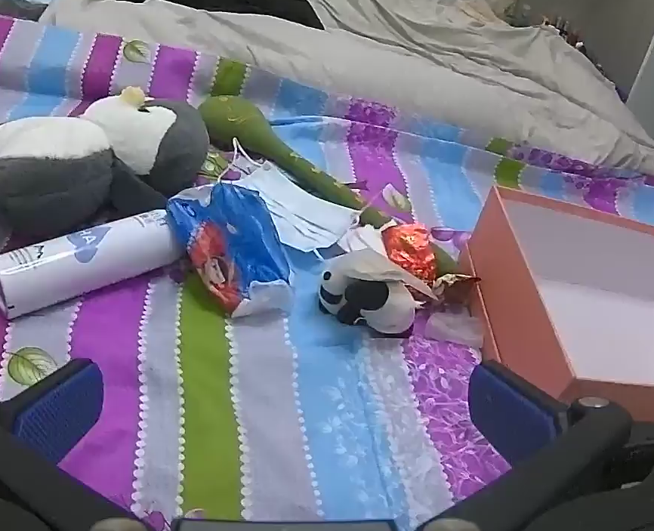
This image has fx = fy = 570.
Point (634, 328) appears at a camera distance of 70cm.
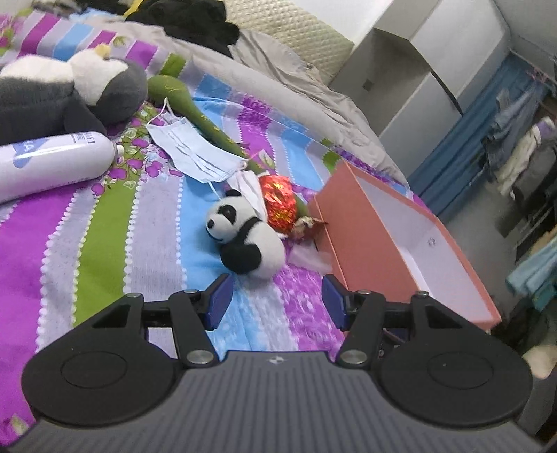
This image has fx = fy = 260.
Point (127, 69) appears at a camera distance of 30cm.
